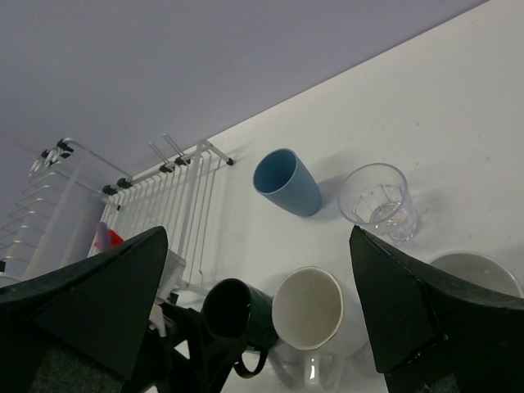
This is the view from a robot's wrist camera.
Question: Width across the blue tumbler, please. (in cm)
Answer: About 6.7 centimetres

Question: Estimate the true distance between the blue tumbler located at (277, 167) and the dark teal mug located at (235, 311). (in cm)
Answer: About 22.6 centimetres

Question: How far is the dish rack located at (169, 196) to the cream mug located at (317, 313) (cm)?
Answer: About 54.4 centimetres

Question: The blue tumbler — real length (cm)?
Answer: About 11.7 centimetres

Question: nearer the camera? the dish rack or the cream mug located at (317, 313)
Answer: The cream mug

